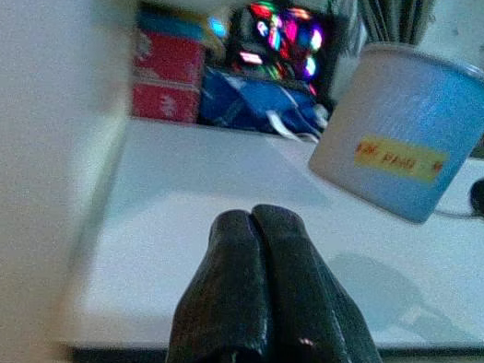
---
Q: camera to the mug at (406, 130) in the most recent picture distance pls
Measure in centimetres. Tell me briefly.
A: 20.8cm or so.
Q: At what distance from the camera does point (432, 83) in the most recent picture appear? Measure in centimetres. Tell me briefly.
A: Around 20.1cm.
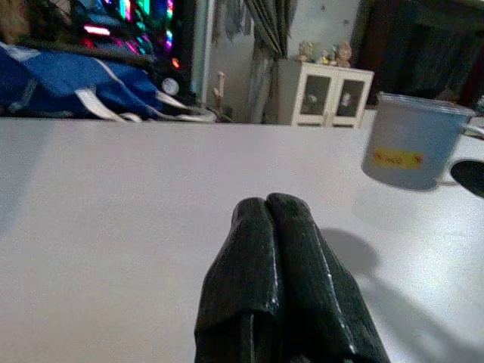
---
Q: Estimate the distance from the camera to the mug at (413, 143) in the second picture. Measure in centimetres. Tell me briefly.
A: Approximately 24.3cm.
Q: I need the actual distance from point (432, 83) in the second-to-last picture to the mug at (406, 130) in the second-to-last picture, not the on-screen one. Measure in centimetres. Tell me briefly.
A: approx 2.7cm
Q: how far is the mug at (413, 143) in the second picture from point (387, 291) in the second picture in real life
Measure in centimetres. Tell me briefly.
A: Approximately 12.3cm.
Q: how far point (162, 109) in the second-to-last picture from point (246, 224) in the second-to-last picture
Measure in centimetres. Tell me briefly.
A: I'd say 79.3cm.
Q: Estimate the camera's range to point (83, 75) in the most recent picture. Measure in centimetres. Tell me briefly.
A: About 65.5cm from the camera.
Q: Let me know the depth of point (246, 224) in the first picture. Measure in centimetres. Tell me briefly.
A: Somewhere near 8.3cm.
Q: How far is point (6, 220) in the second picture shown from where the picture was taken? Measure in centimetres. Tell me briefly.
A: 26.7cm, roughly.
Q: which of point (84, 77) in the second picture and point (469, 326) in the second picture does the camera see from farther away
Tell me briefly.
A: Point (84, 77) in the second picture, I'd say.
